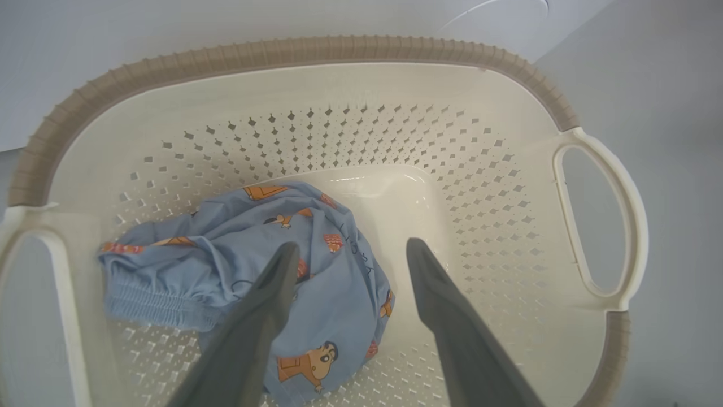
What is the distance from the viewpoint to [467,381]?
6.0 centimetres

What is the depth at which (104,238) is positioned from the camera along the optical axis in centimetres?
14.9

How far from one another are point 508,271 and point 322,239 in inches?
5.97

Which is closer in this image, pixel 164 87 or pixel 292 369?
pixel 164 87

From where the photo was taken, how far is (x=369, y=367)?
0.233 meters

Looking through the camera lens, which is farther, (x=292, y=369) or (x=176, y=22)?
(x=292, y=369)

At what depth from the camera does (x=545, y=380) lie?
0.168 m

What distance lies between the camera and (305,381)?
201 millimetres

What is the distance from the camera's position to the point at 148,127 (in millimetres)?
155

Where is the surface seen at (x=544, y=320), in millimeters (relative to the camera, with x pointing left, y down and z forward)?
(-127, 71, 188)

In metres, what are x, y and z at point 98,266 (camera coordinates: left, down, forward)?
(0.138, 0.025, 0.141)

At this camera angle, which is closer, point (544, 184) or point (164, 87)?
point (164, 87)

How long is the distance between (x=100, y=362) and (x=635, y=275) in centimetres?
27.9

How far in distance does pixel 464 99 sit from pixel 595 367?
19.1 centimetres

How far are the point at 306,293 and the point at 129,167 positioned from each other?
5.13 inches

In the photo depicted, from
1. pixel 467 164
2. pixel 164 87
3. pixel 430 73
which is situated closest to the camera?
pixel 164 87

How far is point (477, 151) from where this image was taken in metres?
0.229

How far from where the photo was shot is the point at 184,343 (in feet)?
0.592

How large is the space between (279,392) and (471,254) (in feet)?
0.644

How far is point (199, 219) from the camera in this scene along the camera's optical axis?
0.189 metres

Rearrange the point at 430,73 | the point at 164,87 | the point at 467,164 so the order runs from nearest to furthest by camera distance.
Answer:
the point at 164,87
the point at 430,73
the point at 467,164

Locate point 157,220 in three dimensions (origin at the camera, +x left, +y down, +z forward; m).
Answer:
(0.141, 0.002, 0.189)

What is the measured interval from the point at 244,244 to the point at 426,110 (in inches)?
6.68
